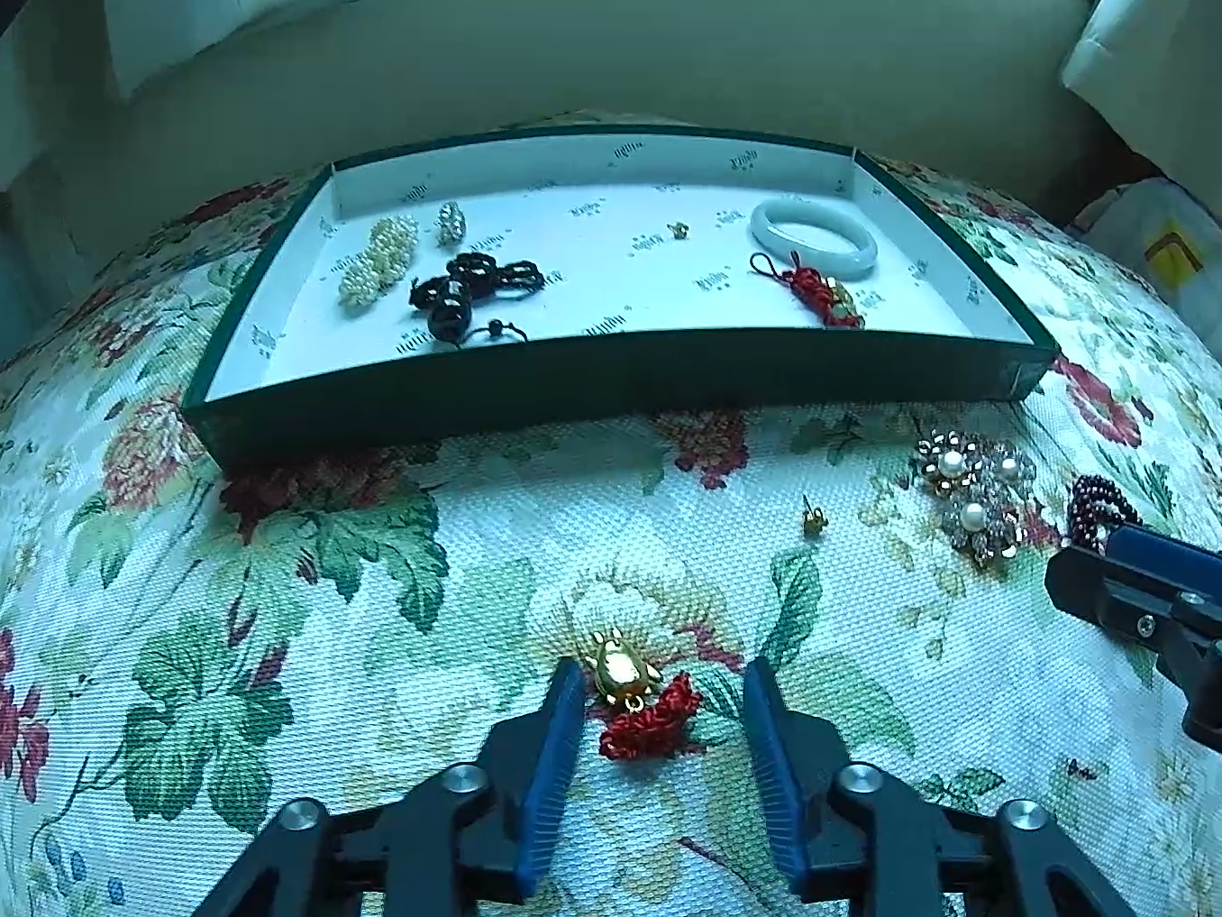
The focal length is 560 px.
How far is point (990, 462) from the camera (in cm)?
16.6
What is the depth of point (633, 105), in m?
0.429
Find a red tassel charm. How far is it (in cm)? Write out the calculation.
Position in the image: (642, 734)
Opposite edges: (611, 720), (695, 713)
Size in the image = sqrt((695 - 611)^2 + (720 - 713)^2) = 84 px
Real size: about 1.9 cm
Distance = focal length * real size / size in the image = 560 * 1.9 / 84 = 12.7 cm
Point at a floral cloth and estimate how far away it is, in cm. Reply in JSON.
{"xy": [347, 628], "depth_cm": 13.0}
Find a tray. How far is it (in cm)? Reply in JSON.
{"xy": [361, 388], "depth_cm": 13.6}
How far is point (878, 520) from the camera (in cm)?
16.8
